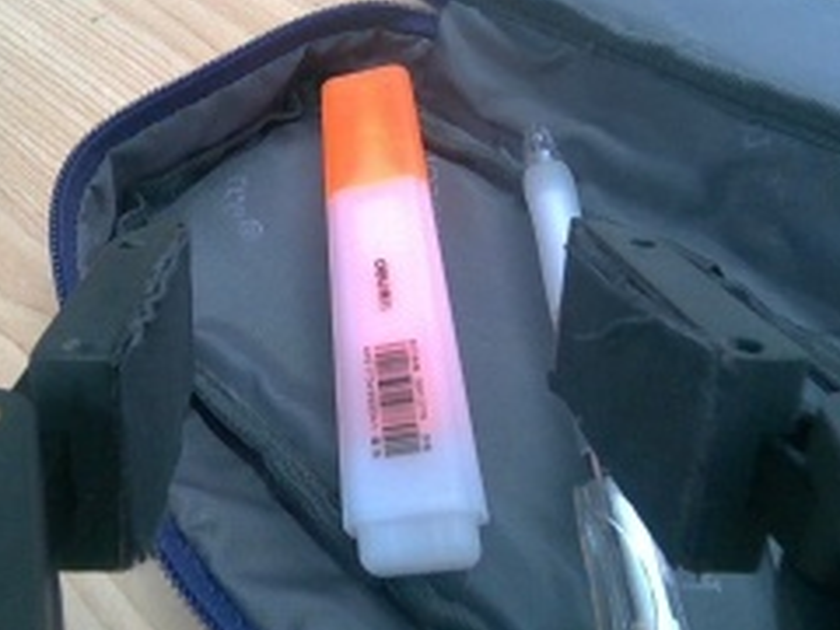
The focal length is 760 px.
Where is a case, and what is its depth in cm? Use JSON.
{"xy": [274, 250], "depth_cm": 18.8}
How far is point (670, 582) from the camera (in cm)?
13.5
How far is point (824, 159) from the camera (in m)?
0.157
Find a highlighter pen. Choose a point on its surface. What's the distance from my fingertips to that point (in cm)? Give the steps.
Where the fingertips would meet: at (373, 278), depth ≈ 11.2 cm
Highlighter pen: at (397, 323), depth ≈ 15.1 cm
Forward = object depth − fingertip depth = 15.1 − 11.2 = 3.9 cm
Right of the fingertips ≈ 0.8 cm
Down from the fingertips ≈ 1.1 cm
Total distance = √(forward² + right² + down²) = √(3.9² + 0.8² + 1.1²) = 4.1 cm
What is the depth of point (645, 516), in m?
0.082
